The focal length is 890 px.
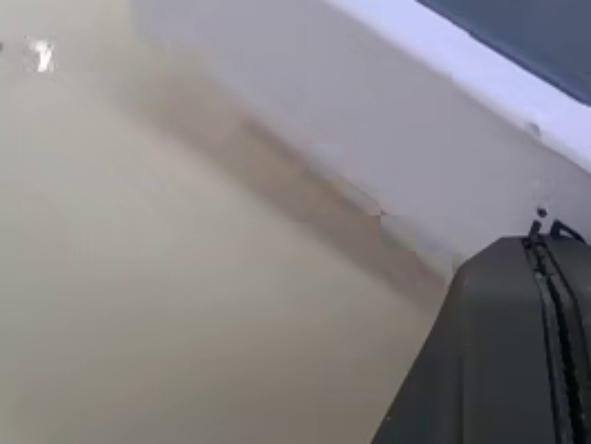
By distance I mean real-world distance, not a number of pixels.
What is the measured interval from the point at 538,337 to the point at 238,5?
7.3 cm

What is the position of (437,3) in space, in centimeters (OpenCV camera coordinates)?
(1.8, -2.8, 11.4)

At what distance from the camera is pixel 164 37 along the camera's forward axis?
144 mm

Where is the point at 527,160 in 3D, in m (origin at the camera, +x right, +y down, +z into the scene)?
(0.026, -0.007, 0.098)

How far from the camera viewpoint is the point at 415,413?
2.69 inches

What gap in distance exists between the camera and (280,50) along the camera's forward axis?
0.124m

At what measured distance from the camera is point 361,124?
0.386 feet

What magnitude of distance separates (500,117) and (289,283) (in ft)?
0.221

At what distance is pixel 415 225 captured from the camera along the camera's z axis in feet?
0.386

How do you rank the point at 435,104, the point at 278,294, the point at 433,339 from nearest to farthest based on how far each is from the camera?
the point at 433,339, the point at 435,104, the point at 278,294

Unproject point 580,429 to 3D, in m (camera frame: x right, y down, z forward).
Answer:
(0.021, 0.015, 0.063)

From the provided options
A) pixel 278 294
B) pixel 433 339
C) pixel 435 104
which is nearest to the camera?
pixel 433 339

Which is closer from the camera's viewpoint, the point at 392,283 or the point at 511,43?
the point at 511,43

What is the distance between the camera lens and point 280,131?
132mm

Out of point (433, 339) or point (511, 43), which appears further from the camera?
point (511, 43)

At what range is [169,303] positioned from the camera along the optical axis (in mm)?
154

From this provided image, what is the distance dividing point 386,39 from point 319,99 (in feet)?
0.056

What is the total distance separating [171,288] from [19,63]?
7.4 centimetres

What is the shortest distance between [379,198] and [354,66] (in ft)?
0.062

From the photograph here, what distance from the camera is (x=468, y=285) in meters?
0.082

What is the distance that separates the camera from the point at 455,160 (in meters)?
0.107

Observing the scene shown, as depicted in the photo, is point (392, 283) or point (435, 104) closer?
point (435, 104)

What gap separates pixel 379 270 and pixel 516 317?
86 millimetres
